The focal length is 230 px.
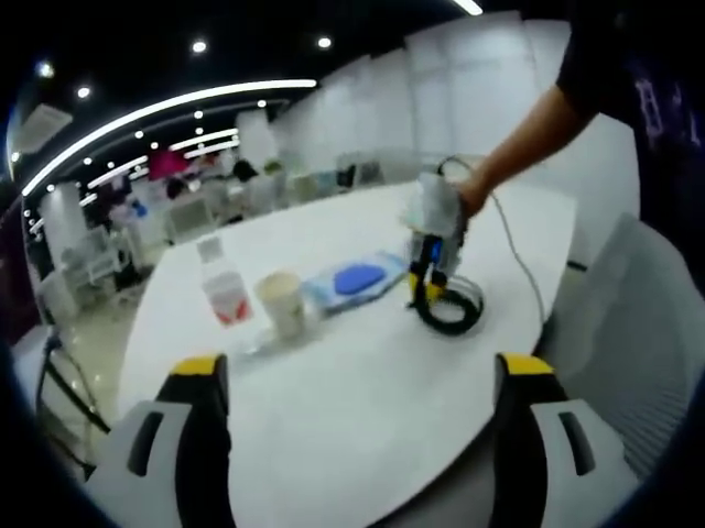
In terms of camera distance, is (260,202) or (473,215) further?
(260,202)

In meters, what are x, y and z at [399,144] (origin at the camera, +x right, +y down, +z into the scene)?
(0.549, -1.600, 2.948)

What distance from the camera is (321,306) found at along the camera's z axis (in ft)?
1.274

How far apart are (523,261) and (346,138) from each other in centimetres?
399.1

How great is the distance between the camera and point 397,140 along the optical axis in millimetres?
2943

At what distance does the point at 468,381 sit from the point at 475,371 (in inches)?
0.72

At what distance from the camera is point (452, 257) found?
31.8cm

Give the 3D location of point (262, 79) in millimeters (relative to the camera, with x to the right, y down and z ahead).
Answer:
(-1863, -3459, 3213)

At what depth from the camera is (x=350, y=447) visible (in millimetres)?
176

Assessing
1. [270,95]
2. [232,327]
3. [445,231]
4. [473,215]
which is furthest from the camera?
[270,95]

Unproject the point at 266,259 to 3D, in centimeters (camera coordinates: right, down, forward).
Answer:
(-25.8, -0.2, 61.1)

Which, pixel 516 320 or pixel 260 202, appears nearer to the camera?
pixel 516 320

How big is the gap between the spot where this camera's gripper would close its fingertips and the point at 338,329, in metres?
0.227

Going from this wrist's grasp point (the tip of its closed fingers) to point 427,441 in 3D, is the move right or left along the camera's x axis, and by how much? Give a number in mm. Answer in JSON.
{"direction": "right", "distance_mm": 69}

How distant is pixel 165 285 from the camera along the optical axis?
0.517 metres

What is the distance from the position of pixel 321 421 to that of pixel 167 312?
44.7 centimetres

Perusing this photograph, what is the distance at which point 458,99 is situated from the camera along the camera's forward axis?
1965mm

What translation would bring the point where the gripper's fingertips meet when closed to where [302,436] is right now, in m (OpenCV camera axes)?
(-0.057, 0.133, 0.063)

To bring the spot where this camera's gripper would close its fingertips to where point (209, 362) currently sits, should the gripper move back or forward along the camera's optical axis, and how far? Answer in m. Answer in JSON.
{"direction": "back", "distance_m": 0.039}

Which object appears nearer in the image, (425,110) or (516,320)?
(516,320)

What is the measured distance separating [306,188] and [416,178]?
1.863 m

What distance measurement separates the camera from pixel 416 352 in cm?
28.6

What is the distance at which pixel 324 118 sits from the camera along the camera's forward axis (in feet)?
13.273

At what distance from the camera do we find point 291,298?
1.000ft

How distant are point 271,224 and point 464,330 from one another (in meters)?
0.867

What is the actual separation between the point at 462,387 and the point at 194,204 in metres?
2.327

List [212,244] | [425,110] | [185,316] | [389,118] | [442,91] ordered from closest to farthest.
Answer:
[212,244] < [185,316] < [442,91] < [425,110] < [389,118]
